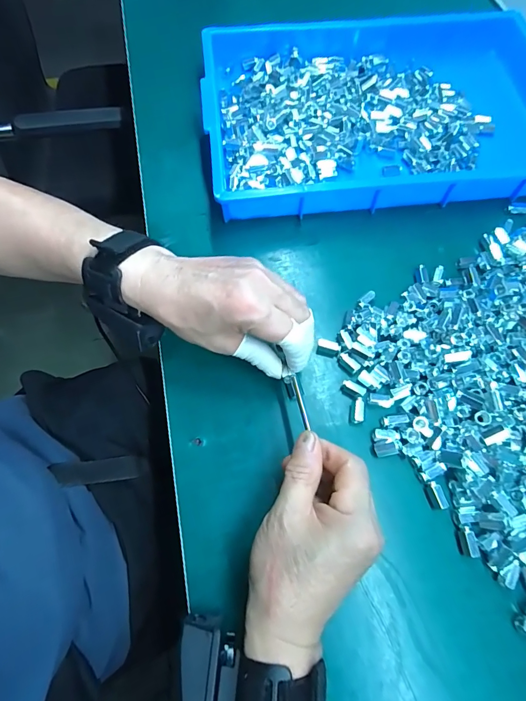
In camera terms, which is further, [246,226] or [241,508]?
[246,226]

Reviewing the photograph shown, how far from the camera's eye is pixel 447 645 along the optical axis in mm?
270

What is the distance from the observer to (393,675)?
263 millimetres

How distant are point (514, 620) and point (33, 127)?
90.7 cm

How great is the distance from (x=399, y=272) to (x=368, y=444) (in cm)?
18.0

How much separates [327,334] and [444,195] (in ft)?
0.69

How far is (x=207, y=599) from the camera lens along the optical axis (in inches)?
10.78

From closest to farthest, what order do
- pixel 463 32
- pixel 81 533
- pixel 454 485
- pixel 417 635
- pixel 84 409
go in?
pixel 417 635 < pixel 454 485 < pixel 81 533 < pixel 84 409 < pixel 463 32

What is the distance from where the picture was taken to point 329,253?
1.328 feet

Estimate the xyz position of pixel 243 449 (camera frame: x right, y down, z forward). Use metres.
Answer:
(-0.017, 0.086, 0.327)

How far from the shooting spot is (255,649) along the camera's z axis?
222 mm

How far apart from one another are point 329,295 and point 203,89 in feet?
0.92

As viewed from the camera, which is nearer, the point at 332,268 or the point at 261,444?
the point at 261,444

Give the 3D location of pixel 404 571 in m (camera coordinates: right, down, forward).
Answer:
(0.108, 0.168, 0.286)

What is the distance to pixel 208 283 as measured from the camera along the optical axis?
10.61 inches

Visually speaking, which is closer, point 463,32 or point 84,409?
point 84,409

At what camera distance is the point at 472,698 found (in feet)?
0.85

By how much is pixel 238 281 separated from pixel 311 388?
0.13m

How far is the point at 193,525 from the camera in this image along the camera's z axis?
0.30 m

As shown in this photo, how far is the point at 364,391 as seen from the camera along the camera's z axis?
0.33 m

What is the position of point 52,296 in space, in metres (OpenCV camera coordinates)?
(-0.683, -0.175, 1.218)

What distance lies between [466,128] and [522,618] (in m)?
0.50

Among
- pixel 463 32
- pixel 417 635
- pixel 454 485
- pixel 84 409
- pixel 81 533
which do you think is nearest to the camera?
pixel 417 635
